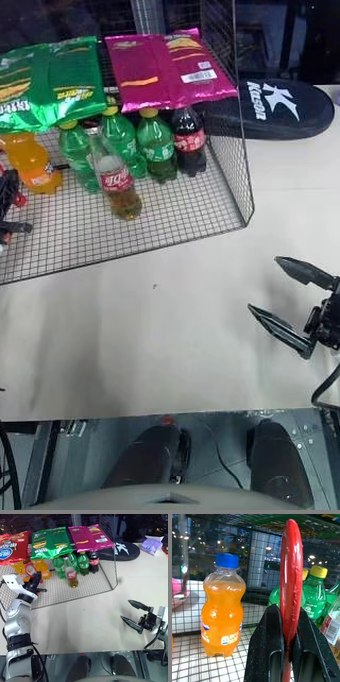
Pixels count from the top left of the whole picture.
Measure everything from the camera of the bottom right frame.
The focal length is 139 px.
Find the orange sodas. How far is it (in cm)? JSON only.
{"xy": [223, 605], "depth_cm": 20.7}
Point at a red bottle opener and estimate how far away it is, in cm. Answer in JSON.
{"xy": [290, 581], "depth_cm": 5.7}
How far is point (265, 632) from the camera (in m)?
0.065
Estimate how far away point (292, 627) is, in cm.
6.2
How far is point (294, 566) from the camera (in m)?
0.056
